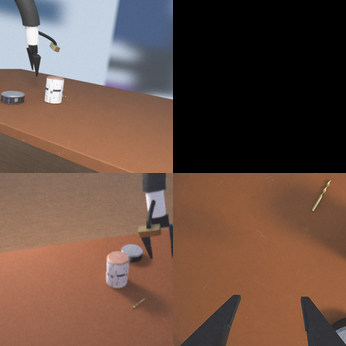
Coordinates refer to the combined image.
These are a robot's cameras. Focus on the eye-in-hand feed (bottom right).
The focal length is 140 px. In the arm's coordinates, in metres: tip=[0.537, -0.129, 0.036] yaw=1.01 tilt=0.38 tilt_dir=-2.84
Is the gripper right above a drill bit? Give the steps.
Drill bit: pixel (321, 196)
Going straight down, the gripper lands at: (292, 272)
Offset right in the image ≈ 0.046 m
Offset up in the image ≈ 0.124 m
Image right, in the arm's axes = (cos(yaw), sin(yaw)) = (cos(1.01), sin(1.01)) = (0.532, 0.847)
Image up, in the arm's axes = (-sin(yaw), cos(yaw)) = (-0.847, 0.532)
Move = offset right · image right + offset up · image up = 0.046 · (0.532, 0.847) + 0.124 · (-0.847, 0.532) = (-0.081, 0.105) m
New position = tip + move = (0.537, -0.129) + (-0.081, 0.105) = (0.456, -0.024) m
Distance to move = √((-0.081)² + 0.105²) = 0.133 m
Lined up (within 0.02 m)? 0.133 ≥ 0.02, so no
